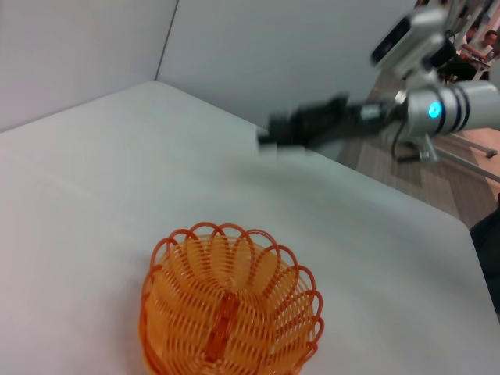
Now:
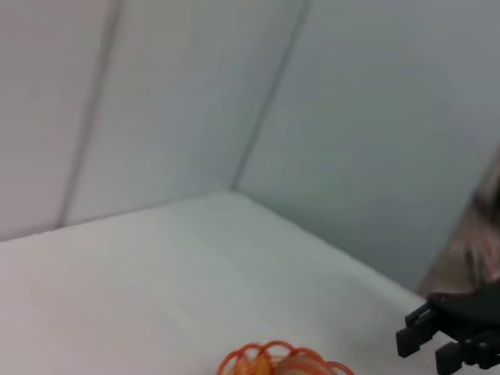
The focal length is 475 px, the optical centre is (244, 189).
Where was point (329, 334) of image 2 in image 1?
[258, 207]
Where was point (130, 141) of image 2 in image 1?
[38, 43]
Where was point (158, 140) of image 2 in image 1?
[69, 38]
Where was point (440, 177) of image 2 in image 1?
[353, 49]
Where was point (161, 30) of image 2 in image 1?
out of view
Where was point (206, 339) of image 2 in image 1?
[148, 226]
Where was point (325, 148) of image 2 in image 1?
[243, 30]
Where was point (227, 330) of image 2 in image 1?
[166, 216]
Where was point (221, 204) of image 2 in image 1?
[146, 98]
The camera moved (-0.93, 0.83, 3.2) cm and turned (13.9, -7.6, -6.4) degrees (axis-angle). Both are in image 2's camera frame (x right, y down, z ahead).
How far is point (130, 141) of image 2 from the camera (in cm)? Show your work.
In image 1: (38, 43)
Lens distortion: small
Corrected for the turn = (38, 43) rotated by (-13.9, 7.6, 6.4) degrees = (126, 150)
Disparity in y = 150 - 141 = 9 px, too small to triangulate
Depth by eye ~ 52.5 cm
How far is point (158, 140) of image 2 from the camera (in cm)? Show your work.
In image 1: (69, 38)
Lens distortion: small
Corrected for the turn = (69, 38) rotated by (-13.9, 7.6, 6.4) degrees = (154, 148)
Disparity in y = 148 - 140 = 8 px, too small to triangulate
Depth by eye ~ 57.4 cm
